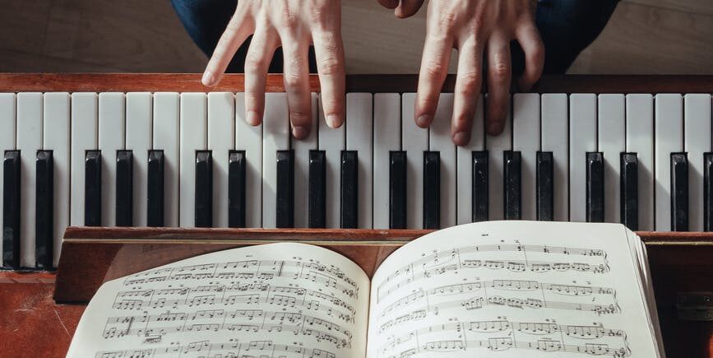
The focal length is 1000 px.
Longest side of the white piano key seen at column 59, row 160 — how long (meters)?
Estimated 0.142 meters.
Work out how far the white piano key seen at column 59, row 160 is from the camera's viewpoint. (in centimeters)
Depth: 83.7 centimeters.
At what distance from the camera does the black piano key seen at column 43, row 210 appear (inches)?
Somewhere near 32.9 inches.
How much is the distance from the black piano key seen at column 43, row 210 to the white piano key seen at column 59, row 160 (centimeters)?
About 4.3 centimeters apart.
